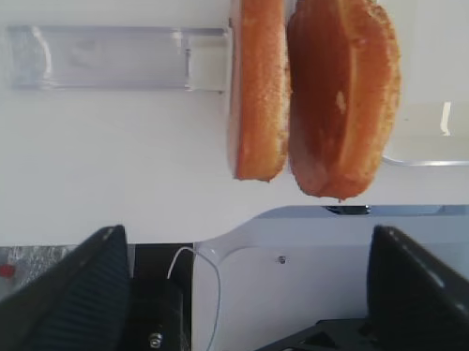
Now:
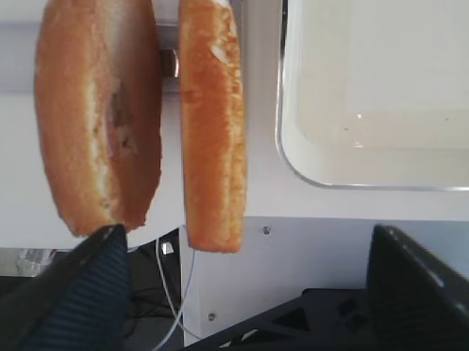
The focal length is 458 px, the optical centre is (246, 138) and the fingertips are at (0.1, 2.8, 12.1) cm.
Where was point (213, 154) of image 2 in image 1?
[376, 85]
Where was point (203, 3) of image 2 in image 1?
out of view
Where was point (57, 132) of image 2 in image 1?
[259, 69]
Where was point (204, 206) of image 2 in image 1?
[363, 132]
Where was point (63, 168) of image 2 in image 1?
[259, 99]
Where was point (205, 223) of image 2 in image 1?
[360, 150]
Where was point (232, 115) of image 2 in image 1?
[391, 55]
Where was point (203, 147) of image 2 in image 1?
[368, 80]
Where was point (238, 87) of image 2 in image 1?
[393, 36]
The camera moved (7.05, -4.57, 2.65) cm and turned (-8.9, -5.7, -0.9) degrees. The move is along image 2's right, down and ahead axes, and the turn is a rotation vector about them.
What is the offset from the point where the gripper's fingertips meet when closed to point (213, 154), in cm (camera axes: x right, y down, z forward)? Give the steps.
In image 1: (376, 85)
Lens distortion: small
Without the rotation = (376, 85) rotated by (8.9, 5.7, 0.9) degrees = (433, 10)
Parallax in x = 433 - 213 = 220 px
Pixels from centre = 433 - 246 = 187 px
Depth = (focal length * move right - pixels from centre * move ahead) / parallax = (458 * 7.05 - 187 * 2.65) / 220 = (3228.9 - 495.55) / 220 = 2733.35 / 220 = 12.4 cm
Right of the camera = (x - centre x) * depth / focal length = (213 - 246) * 12.4 / 458 = -0.9 cm
Down from the camera = (y - centre y) * depth / focal length = (154 - 138) * 12.4 / 458 = 0.4 cm
Offset = (right, down, depth) - fingertips = (-0.9, 0.4, 12.4) - (0.1, 2.8, 12.1) = (-1.0, -2.4, 0.3) cm
Would the fingertips close on that exact spot? no
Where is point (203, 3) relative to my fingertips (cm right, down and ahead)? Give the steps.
In image 1: out of view, so can't triangulate
Depth by eye ~ 13.9 cm
Right of the camera = (x - centre x) * depth / focal length = (203 - 246) * 13.9 / 458 = -1.3 cm
Down from the camera = (y - centre y) * depth / focal length = (3 - 138) * 13.9 / 458 = -4.1 cm
Offset = (right, down, depth) - fingertips = (-1.3, -4.1, 13.9) - (0.1, 2.8, 12.1) = (-1.4, -6.9, 1.8) cm
Would the fingertips close on that exact spot? no
